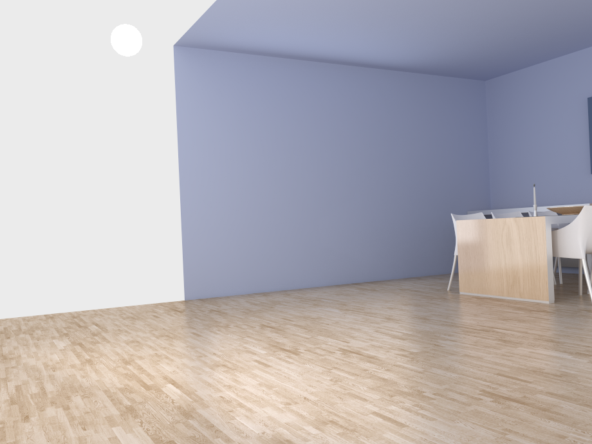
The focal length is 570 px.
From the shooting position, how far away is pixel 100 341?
12.6 feet

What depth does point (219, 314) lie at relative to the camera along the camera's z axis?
485cm

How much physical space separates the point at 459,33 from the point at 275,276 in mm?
3306

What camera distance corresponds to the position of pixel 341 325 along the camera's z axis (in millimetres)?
4065

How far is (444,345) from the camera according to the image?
3.27 metres

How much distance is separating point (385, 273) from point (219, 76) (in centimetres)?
316

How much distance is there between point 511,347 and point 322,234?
3834 mm

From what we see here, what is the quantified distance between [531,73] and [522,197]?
5.34 feet

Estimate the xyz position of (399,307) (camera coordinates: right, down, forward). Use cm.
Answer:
(87, 72, 482)

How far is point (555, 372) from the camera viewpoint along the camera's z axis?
2.62 metres

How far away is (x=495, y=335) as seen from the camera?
350 cm

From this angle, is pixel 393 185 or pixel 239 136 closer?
pixel 239 136

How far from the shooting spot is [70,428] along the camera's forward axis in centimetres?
211

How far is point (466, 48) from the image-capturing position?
21.8 feet

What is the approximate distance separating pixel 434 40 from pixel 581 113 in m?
2.14

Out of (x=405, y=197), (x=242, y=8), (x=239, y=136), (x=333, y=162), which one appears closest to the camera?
(x=242, y=8)

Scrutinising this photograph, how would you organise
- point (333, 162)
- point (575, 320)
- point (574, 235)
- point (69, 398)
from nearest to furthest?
point (69, 398) < point (575, 320) < point (574, 235) < point (333, 162)

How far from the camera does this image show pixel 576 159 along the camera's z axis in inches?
276

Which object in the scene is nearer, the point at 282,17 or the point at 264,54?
the point at 282,17

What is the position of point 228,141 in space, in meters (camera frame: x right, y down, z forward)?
(-0.74, -0.88, 6.30)

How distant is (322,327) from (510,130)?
512 centimetres

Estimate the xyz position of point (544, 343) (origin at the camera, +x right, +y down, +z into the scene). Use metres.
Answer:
(1.40, 0.68, 3.23)

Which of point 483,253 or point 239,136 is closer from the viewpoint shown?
point 483,253
